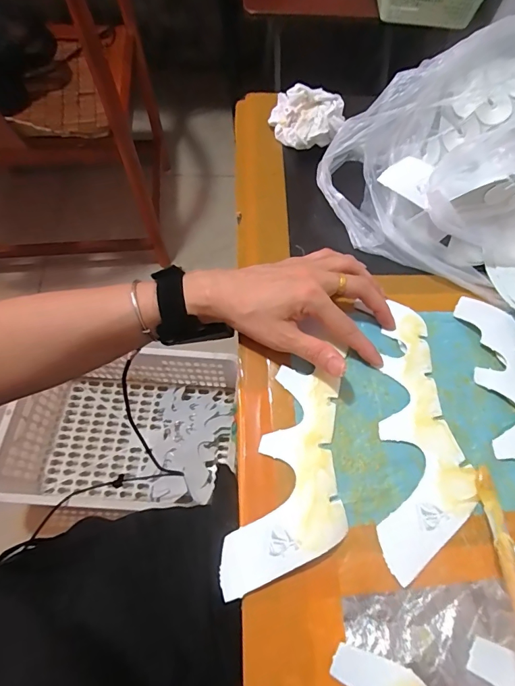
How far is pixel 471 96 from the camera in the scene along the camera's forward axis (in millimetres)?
366

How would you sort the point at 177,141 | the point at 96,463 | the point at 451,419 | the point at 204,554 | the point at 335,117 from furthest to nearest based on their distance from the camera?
the point at 177,141, the point at 96,463, the point at 204,554, the point at 335,117, the point at 451,419

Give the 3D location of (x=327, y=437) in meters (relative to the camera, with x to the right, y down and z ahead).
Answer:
(0.056, 0.073, 0.324)

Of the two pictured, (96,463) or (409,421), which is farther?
(96,463)

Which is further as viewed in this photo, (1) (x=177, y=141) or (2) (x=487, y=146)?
(1) (x=177, y=141)

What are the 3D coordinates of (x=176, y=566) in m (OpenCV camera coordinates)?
(-0.091, 0.256, 0.500)

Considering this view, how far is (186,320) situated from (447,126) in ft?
1.039

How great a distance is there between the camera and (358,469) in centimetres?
31.9

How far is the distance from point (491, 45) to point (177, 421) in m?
0.873

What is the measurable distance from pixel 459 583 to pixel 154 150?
1323 mm

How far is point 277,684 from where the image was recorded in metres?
0.272

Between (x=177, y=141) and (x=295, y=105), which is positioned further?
(x=177, y=141)

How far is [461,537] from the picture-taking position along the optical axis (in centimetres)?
29.8

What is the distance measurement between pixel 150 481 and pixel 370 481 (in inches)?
28.88

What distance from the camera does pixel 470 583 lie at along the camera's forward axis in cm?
28.7

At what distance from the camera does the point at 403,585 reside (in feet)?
0.934

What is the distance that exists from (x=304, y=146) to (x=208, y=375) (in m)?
0.628

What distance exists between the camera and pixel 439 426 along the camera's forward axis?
0.329m

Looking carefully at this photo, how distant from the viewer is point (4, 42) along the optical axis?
753 mm

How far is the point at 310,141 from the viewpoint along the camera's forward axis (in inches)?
16.78

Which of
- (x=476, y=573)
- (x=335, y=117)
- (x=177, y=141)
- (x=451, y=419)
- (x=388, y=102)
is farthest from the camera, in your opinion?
(x=177, y=141)

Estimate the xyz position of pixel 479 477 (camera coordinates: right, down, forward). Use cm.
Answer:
(17.2, 10.3, 31.1)

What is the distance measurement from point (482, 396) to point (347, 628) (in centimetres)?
20.3
